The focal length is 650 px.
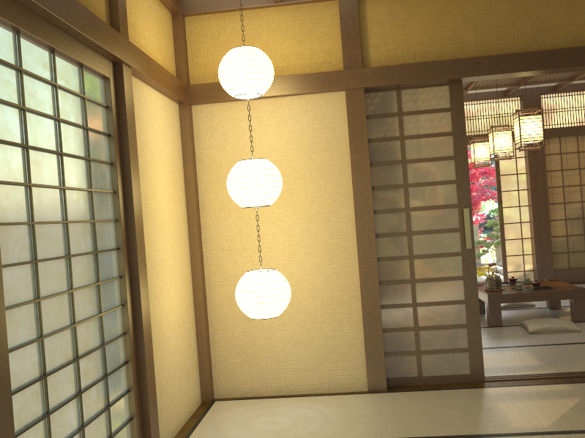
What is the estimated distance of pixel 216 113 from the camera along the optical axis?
489 centimetres

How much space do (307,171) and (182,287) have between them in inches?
49.1

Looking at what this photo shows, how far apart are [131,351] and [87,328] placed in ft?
1.65

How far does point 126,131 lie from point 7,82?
110 cm

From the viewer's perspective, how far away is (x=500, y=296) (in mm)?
6857

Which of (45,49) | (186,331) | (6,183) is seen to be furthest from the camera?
(186,331)

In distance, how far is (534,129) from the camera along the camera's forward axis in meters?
6.12

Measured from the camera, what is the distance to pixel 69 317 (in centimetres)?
279

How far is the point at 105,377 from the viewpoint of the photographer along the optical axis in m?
3.09

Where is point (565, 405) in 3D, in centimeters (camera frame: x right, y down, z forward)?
(172, 118, 410)

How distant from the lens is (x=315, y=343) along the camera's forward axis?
4.84 m

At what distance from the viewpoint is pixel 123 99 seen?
11.5 feet

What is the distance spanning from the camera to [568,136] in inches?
386

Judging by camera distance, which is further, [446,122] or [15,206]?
[446,122]

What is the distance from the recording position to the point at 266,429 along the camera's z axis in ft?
13.3

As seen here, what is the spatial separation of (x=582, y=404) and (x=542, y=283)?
3582 millimetres

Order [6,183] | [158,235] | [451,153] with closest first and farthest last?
1. [6,183]
2. [158,235]
3. [451,153]

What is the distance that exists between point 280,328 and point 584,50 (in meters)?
2.95

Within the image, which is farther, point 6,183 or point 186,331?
point 186,331

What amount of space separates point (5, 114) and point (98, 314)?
1.10 meters

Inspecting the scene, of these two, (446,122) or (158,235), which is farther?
(446,122)

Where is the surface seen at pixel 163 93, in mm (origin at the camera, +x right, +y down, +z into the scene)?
(-871, -851, 4385)

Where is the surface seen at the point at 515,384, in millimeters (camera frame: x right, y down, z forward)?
(1601, 1196, 4677)
